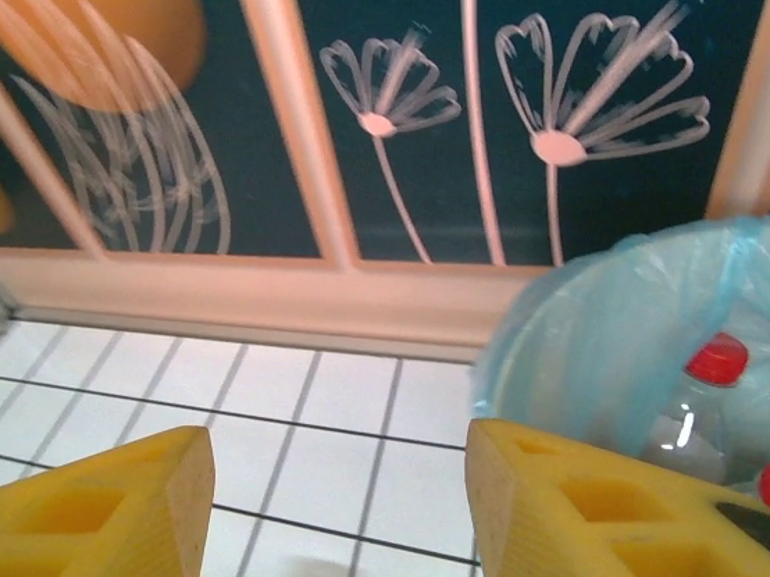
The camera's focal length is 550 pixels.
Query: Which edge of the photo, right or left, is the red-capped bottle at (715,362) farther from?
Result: left
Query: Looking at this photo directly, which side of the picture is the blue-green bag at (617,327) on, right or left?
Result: right
